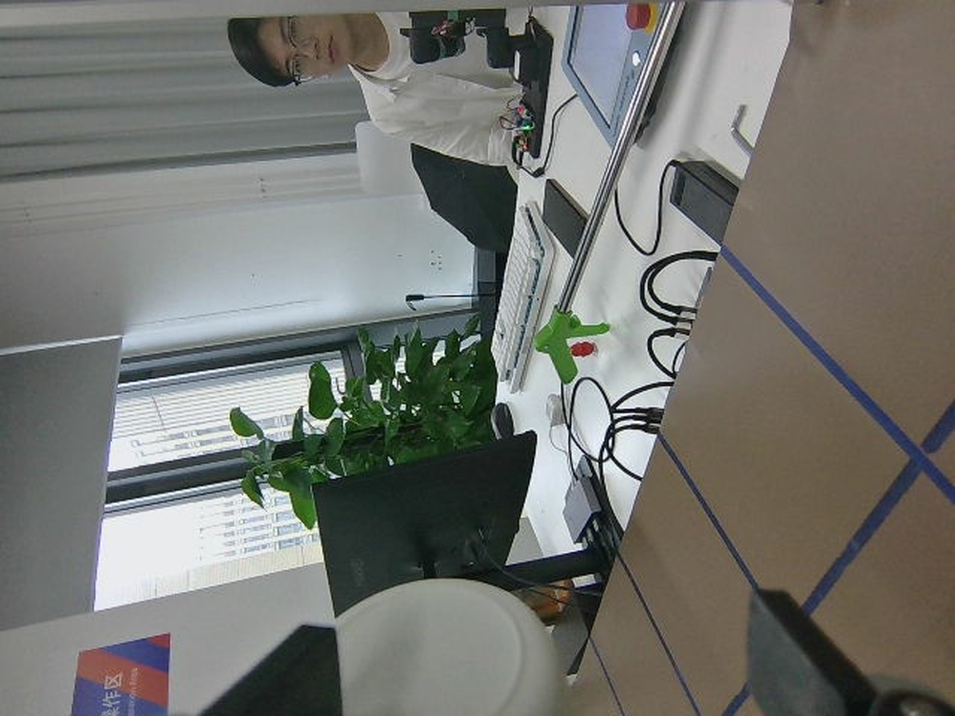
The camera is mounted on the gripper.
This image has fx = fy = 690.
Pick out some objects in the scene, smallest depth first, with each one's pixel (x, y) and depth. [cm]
white round object: [430, 646], 14.6 cm
black power adapter: [702, 191], 69.3 cm
green plastic clamp: [552, 339], 97.8 cm
black computer monitor: [454, 515], 105.3 cm
black smartphone: [564, 217], 108.8 cm
white keyboard: [531, 252], 119.3 cm

